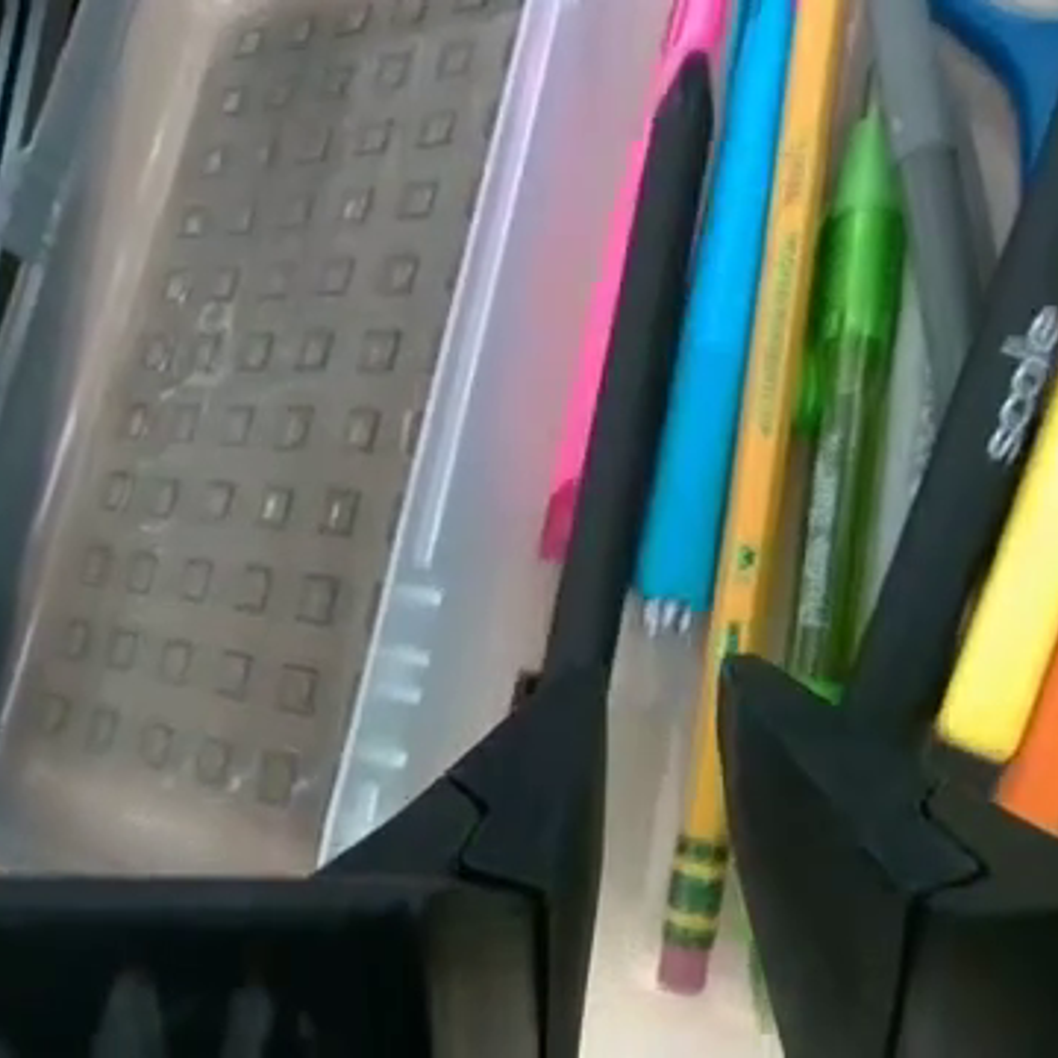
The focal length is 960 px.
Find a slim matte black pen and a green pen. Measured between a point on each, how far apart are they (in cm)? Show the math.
Slim matte black pen: pixel (1033, 298), depth: about 11.3 cm
Green pen: pixel (862, 230), depth: about 13.4 cm
Difference across the image: about 2.0 cm
Depth difference = 13.4 - 11.3 = 2.1 cm
Straight-line distance = sqrt(difference across the image^2 + depth difference^2) = sqrt(2.0^2 + 2.1^2) = 2.9 cm
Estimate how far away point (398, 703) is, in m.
0.132
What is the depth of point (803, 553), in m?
0.130
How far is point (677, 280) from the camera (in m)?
0.146
